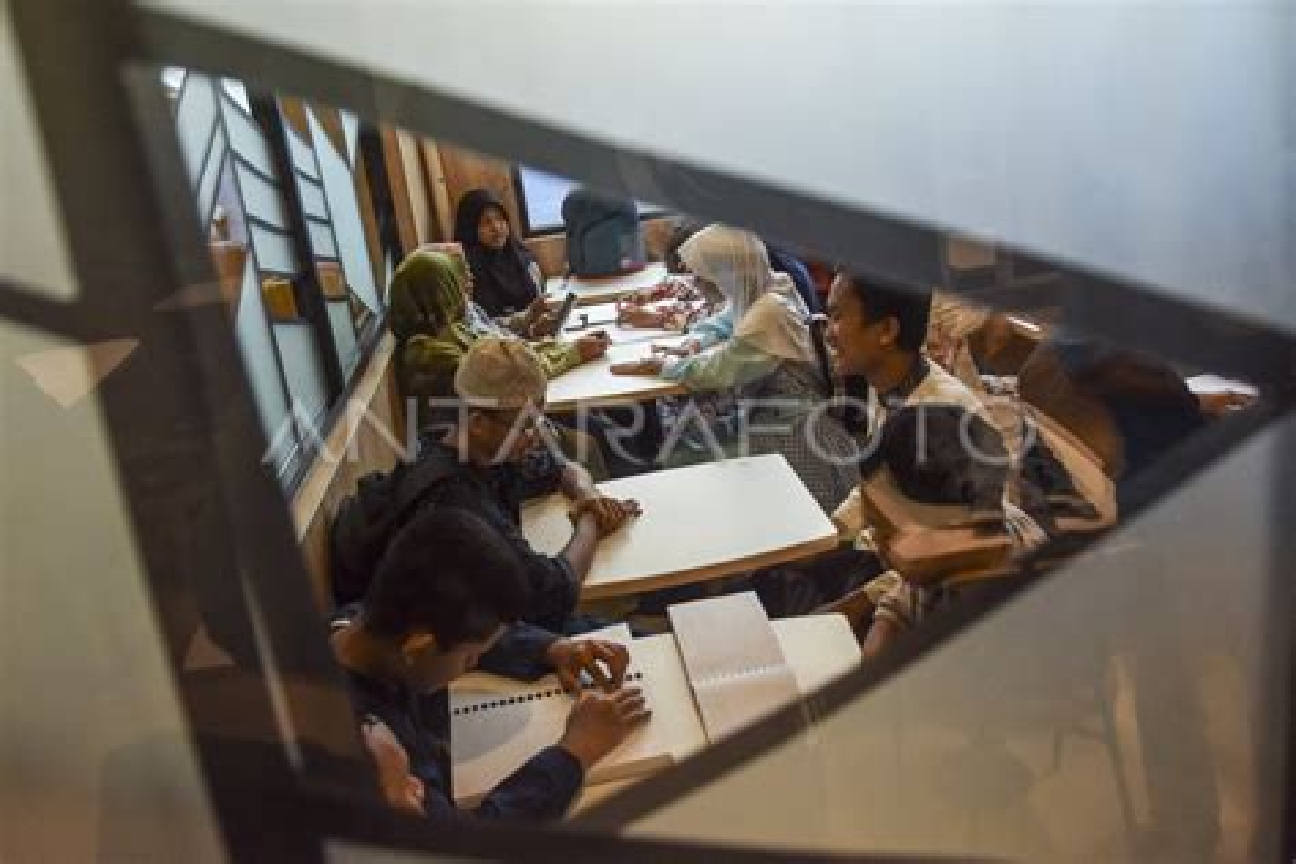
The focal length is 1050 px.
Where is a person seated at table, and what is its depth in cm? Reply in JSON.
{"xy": [898, 381], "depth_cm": 260.6}
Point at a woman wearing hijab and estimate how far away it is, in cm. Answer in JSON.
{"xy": [761, 362], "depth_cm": 257.8}
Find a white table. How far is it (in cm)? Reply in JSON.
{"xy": [693, 526], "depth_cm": 266.7}
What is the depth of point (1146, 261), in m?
2.752
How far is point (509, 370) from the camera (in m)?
2.453
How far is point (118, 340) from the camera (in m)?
2.247
